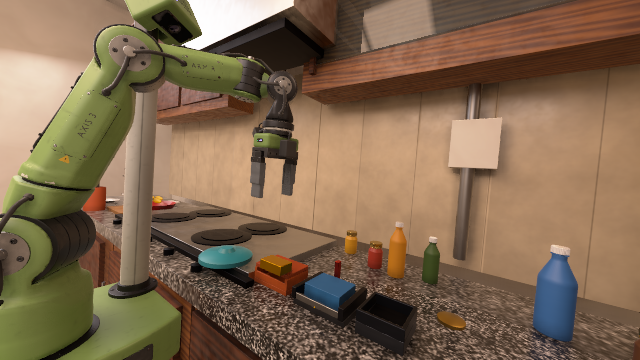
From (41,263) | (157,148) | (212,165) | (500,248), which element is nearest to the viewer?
(41,263)

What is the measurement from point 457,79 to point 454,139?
0.239 metres

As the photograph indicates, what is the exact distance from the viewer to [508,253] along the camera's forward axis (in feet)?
3.094

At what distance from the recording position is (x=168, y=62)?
1.286ft

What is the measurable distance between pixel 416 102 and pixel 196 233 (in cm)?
122.8

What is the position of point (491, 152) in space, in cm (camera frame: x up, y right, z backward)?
(10.8, 67.7, -91.9)

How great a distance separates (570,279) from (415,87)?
2.749 ft

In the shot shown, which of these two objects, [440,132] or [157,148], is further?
[157,148]

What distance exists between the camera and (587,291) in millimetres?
818

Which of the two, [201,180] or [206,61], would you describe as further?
[201,180]

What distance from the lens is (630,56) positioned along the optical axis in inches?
27.47

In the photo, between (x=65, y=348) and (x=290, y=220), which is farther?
(x=290, y=220)

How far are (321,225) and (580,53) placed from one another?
1281 millimetres

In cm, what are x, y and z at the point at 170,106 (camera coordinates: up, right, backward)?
(66.0, -134.2, -209.2)

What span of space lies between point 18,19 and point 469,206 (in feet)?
12.646

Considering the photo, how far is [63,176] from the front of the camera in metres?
0.340

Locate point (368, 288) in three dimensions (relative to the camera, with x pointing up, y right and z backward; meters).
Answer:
(-0.350, 0.156, -0.752)

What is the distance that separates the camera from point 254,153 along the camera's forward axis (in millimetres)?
481

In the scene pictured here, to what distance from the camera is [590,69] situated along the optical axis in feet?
2.586

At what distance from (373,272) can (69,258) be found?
0.818 m

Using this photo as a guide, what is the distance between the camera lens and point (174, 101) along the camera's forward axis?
204.8cm

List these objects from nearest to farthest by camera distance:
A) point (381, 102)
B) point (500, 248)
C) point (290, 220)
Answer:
point (500, 248)
point (381, 102)
point (290, 220)

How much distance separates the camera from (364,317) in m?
0.523
